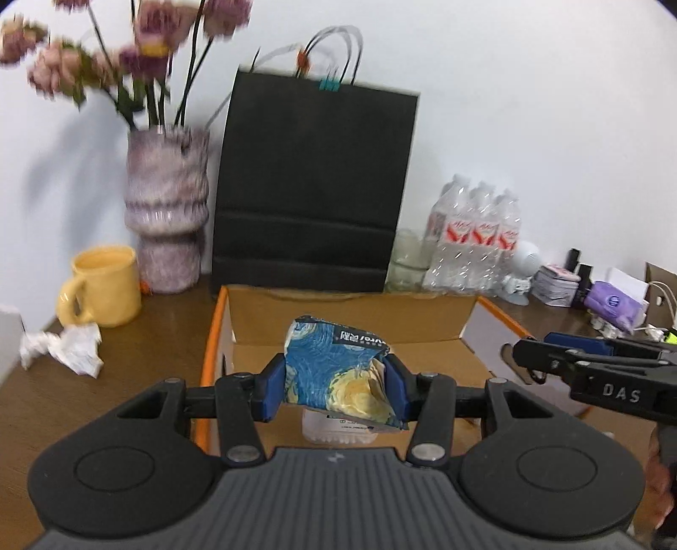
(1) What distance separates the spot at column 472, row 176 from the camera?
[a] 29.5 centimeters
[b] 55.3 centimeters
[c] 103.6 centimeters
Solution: [b]
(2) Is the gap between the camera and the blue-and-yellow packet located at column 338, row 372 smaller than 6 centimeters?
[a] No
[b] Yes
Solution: [a]
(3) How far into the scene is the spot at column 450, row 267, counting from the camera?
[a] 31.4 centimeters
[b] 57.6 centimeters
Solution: [b]
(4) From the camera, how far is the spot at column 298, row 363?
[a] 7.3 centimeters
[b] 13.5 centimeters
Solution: [b]
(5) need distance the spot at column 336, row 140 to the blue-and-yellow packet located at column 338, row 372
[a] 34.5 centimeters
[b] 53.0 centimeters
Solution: [a]
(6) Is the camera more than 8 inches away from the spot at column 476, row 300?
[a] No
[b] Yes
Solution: [b]
